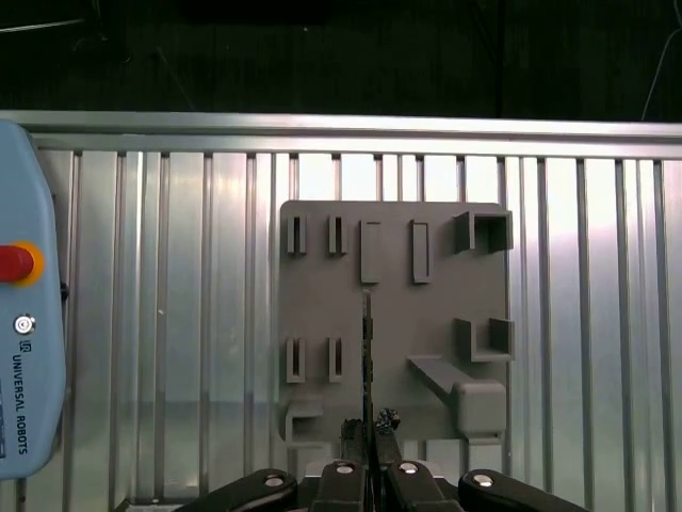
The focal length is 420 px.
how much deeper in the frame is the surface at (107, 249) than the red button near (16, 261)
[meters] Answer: 0.055
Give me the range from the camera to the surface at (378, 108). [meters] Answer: 1.221
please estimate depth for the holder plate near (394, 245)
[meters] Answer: 0.386
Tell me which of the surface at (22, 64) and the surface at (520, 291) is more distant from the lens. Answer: surface at (22, 64)
